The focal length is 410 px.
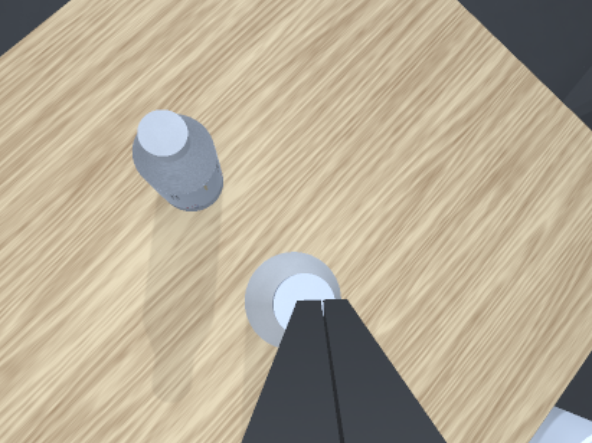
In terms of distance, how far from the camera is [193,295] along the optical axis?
1.213ft

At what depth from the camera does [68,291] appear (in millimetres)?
361

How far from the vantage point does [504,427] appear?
379 millimetres

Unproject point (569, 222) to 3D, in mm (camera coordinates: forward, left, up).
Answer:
(418, -288, -1)

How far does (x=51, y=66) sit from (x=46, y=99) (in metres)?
0.031

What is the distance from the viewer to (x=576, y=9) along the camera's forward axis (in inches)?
53.94

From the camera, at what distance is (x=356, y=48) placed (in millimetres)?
422

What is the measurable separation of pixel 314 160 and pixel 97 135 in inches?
7.72

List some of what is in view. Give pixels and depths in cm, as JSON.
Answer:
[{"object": "bottle", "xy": [285, 292], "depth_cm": 19.8}]

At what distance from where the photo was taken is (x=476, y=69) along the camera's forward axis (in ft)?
1.419

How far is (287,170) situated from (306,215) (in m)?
0.046

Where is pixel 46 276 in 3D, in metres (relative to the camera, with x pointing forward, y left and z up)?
(0.361, 0.209, -0.047)

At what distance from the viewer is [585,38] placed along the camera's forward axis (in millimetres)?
1357

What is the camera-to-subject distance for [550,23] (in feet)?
4.432

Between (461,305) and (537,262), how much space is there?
0.096 meters
